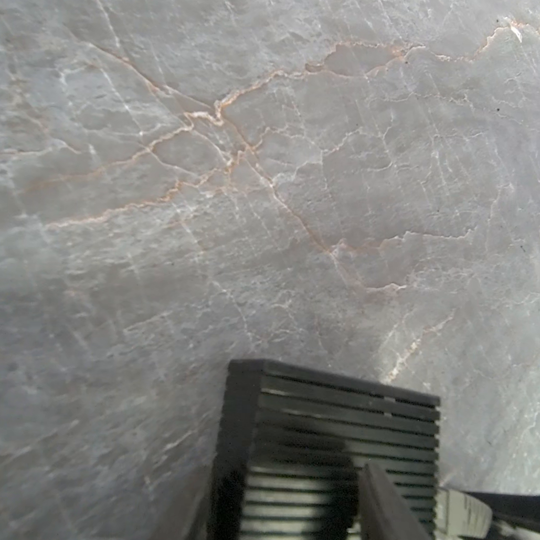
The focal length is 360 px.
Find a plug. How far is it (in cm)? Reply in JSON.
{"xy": [461, 513], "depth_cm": 12.8}
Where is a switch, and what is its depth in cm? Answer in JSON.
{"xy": [328, 434], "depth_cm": 9.4}
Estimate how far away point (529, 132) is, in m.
0.25
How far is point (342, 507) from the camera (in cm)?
9.3
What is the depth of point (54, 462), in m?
0.09
